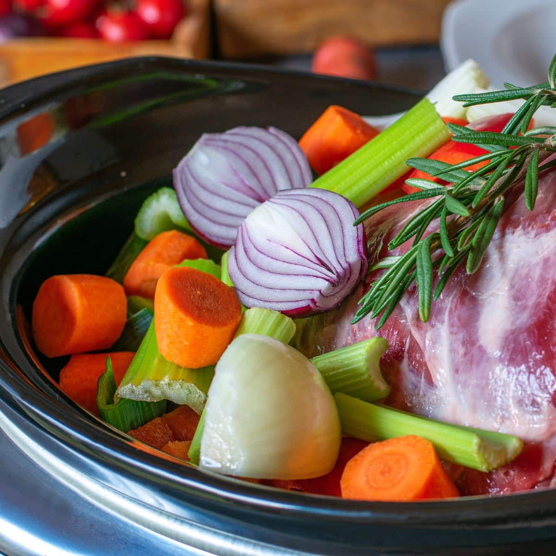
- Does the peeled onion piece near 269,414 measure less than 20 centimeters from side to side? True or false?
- true
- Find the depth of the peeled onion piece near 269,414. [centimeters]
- 43.3 centimeters
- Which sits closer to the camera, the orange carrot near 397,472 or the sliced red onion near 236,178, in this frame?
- the orange carrot
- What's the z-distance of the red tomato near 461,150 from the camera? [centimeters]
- 54.2 centimeters
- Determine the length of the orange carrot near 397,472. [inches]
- 1.6 inches
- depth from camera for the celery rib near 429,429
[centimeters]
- 44.6 centimeters
